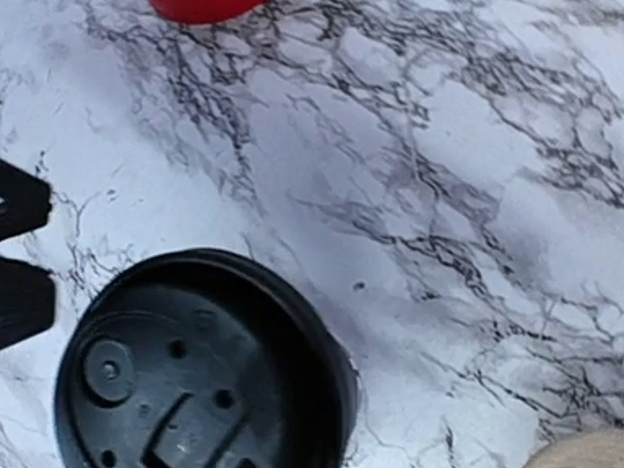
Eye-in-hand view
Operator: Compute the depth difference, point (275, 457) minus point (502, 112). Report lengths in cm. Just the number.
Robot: -12.9
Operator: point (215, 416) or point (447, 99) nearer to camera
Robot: point (215, 416)
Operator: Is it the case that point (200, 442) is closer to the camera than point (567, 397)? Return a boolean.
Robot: True
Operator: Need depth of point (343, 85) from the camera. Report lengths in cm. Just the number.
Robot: 27.4
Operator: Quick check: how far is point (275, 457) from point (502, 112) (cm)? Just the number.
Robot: 19.6
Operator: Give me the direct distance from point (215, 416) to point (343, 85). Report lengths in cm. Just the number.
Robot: 19.2
